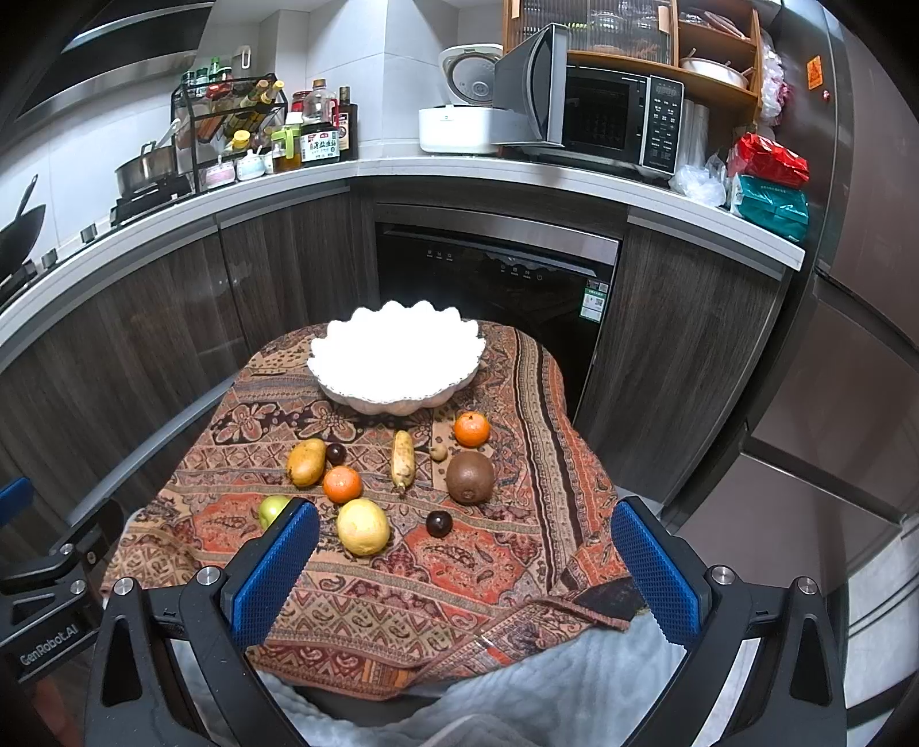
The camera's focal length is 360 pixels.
Does the brown kiwi measure less than 9.8 cm from side to side?
yes

Please estimate how far the lemon located at <362, 525> lies from the brown kiwi located at <470, 473>.
13.1 cm

